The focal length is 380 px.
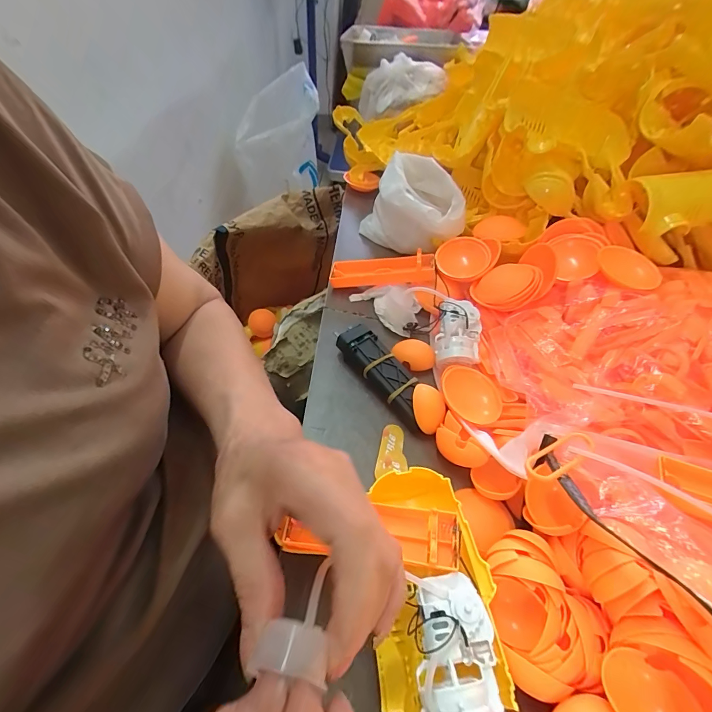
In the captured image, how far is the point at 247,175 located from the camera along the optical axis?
126.5cm

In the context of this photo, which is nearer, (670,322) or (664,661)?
(664,661)

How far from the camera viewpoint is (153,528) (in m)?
0.240

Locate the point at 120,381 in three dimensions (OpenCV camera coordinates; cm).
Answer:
(-12.6, 1.4, 20.1)

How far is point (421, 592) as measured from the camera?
0.220 m

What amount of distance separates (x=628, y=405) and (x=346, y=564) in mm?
262

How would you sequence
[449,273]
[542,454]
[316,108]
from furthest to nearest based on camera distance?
[316,108]
[449,273]
[542,454]

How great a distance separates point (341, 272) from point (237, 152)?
41.30 inches

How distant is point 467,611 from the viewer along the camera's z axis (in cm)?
20.8

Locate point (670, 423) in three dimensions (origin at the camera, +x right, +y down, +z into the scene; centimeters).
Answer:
(23.5, 5.1, 28.1)

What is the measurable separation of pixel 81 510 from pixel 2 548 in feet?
0.098

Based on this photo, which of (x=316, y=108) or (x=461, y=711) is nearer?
(x=461, y=711)

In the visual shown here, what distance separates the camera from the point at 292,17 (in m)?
1.533

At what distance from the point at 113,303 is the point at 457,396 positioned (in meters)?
0.255

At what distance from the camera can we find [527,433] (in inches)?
11.15

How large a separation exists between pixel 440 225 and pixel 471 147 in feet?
0.393

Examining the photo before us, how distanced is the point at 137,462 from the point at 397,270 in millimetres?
293

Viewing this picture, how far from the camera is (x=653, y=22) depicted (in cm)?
40.9

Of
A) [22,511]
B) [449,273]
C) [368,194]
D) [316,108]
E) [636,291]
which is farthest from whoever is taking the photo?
[316,108]

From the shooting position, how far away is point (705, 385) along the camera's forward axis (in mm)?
282

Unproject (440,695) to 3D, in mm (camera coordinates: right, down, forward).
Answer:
(42, 167, 185)

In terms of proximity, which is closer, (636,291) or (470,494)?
(470,494)

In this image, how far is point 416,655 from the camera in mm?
215
